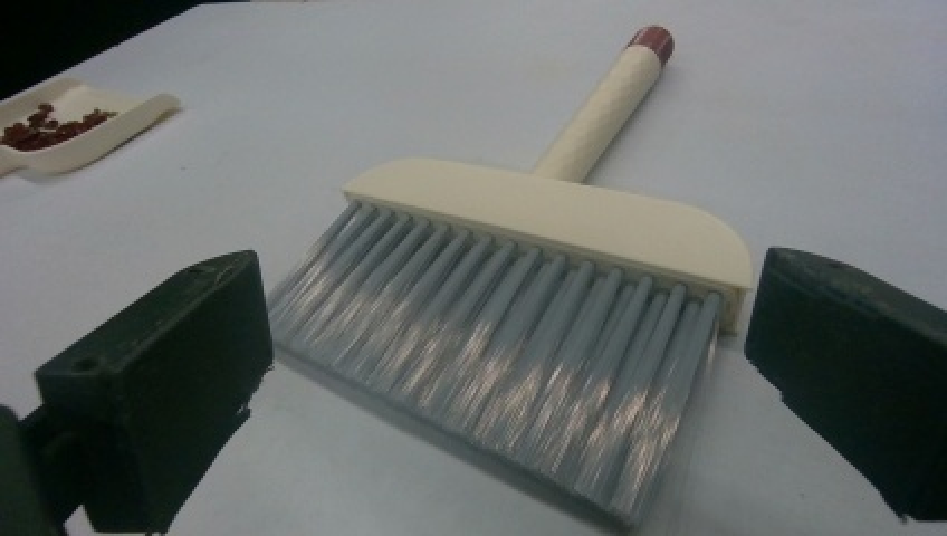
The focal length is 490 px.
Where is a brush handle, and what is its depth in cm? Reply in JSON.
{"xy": [572, 152], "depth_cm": 21.4}
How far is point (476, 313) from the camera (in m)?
0.174
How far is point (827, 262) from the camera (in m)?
0.079
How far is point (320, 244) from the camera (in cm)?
20.8
